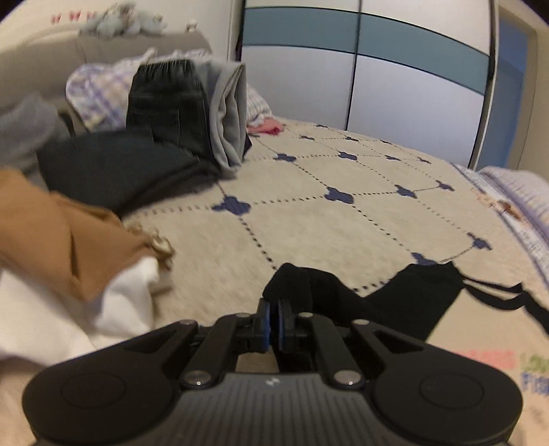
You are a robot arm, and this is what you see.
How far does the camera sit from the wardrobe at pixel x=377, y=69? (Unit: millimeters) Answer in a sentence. In this image, the depth of the wardrobe at pixel x=377, y=69 is roughly 1165 mm.
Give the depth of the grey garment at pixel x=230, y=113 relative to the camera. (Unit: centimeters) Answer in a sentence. The grey garment at pixel x=230, y=113 lies at roughly 45.2 cm from the camera.
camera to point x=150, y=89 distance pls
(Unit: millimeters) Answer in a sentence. Point x=150, y=89 is at a depth of 383 mm.
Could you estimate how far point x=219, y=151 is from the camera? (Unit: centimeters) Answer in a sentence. The camera is separated from point x=219, y=151 by 45.1 cm.
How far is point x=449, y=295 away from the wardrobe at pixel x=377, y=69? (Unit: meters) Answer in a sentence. Point x=449, y=295 and the wardrobe at pixel x=377, y=69 are 1.477 m apart.
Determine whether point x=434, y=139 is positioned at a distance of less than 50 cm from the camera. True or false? false
